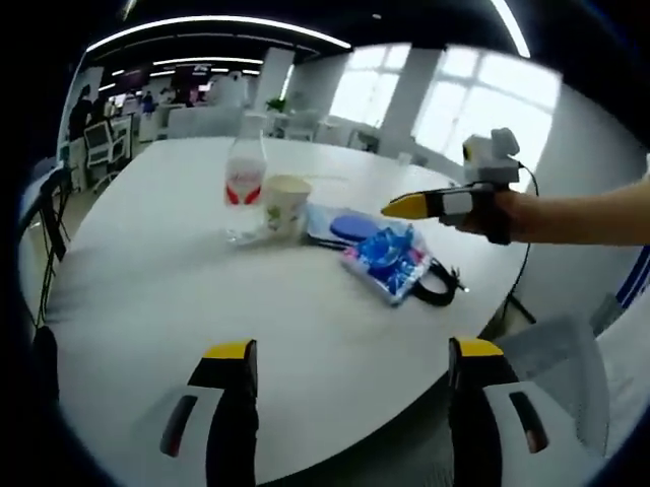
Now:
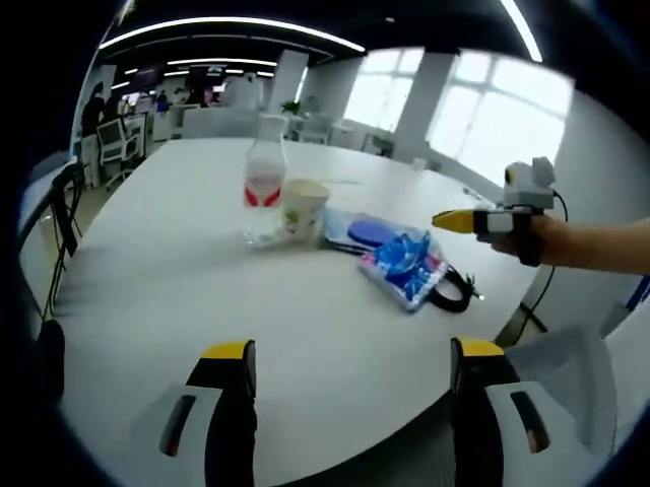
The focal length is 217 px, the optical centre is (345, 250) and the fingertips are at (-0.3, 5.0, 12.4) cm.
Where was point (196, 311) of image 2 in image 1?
[185, 310]
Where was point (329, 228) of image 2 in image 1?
[311, 224]
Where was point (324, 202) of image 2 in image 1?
[306, 198]
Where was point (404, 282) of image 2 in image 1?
[387, 276]
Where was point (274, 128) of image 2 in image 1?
[255, 126]
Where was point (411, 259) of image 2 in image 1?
[394, 253]
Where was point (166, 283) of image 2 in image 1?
[154, 283]
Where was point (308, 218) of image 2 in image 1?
[290, 214]
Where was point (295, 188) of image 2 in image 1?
[276, 184]
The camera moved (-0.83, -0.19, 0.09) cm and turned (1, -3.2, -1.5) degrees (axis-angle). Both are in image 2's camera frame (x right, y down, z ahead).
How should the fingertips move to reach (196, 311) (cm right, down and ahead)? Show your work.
Same point in image 1: (185, 310)
Lens distortion: too large to triangulate
Depth ≈ 18.0 cm
Right of the camera ≈ -15.5 cm
Down from the camera ≈ 6.5 cm
Offset = (right, down, depth) - fingertips = (-15.5, 6.5, 18.0) - (-0.3, 5.0, 12.4) = (-15.2, 1.5, 5.6) cm
Between the fingers? no
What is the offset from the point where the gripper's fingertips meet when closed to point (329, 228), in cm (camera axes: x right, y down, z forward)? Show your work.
Same point in image 1: (311, 224)
Lens distortion: small
Without the rotation = (311, 224) rotated by (-1, 3.2, 1.5) degrees = (324, 227)
Disparity in x = 324 - 329 = -5 px, too small to triangulate
Depth ≈ 35.7 cm
Right of the camera = (x - centre x) × depth / focal length = (329 - 345) × 35.7 / 217 = -2.6 cm
Down from the camera = (y - centre y) × depth / focal length = (228 - 250) × 35.7 / 217 = -3.6 cm
Offset = (right, down, depth) - fingertips = (-2.6, -3.6, 35.7) - (-0.3, 5.0, 12.4) = (-2.3, -8.6, 23.3) cm
Between the fingers? no
